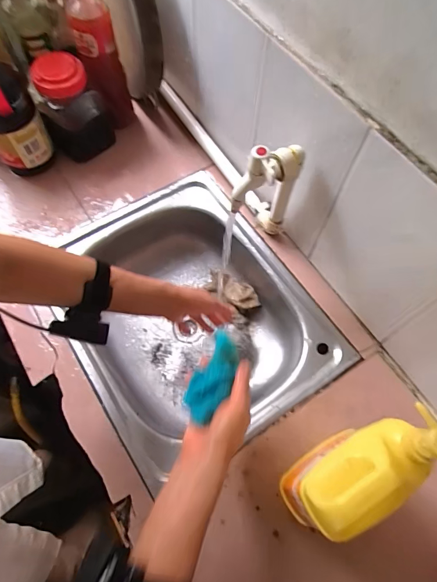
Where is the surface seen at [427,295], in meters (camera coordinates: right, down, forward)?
(0.281, 0.006, 0.488)

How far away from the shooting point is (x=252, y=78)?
614 millimetres

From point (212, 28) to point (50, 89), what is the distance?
368 millimetres

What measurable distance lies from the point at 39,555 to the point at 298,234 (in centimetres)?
60.9

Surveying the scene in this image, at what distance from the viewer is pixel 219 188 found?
0.785m

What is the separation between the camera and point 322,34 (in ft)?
1.457

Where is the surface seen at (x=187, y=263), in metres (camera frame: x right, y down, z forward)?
(-0.070, -0.062, 0.850)

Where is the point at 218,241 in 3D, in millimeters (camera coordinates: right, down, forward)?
(-1, -108, 816)

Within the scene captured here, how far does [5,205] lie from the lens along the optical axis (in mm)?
763

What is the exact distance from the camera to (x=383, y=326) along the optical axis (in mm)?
585

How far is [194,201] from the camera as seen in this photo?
77.6 cm

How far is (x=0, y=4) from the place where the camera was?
706 millimetres

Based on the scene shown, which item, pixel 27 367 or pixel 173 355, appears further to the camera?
pixel 173 355

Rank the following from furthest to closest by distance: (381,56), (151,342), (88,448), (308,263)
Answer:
(151,342) > (308,263) > (88,448) > (381,56)

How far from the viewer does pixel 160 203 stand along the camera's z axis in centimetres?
77.1

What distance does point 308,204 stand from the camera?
61.7 centimetres

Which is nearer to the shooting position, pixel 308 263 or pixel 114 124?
pixel 308 263

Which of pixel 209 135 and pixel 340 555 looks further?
pixel 209 135

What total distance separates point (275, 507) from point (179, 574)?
24.2cm

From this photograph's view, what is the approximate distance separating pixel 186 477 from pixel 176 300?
0.241 meters

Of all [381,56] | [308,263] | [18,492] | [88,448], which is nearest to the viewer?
[381,56]

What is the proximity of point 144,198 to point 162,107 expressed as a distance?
0.903ft

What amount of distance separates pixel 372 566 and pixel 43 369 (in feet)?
1.866
